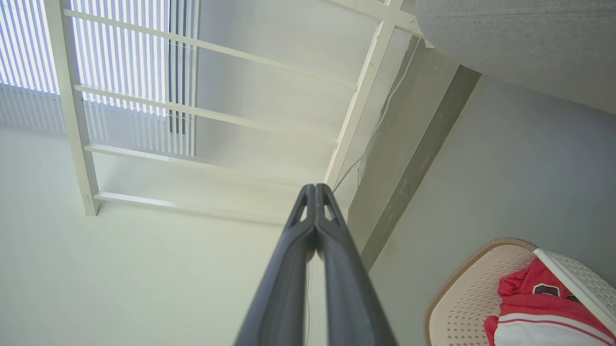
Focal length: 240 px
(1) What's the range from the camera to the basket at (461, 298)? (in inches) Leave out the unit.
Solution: 16
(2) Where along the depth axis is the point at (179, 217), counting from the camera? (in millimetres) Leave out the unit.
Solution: 904
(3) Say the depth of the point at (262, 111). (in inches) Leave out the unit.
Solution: 38
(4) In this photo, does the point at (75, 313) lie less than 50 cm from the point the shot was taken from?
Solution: no
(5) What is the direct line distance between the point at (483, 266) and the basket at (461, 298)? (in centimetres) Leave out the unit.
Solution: 8
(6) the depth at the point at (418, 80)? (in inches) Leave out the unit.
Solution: 28
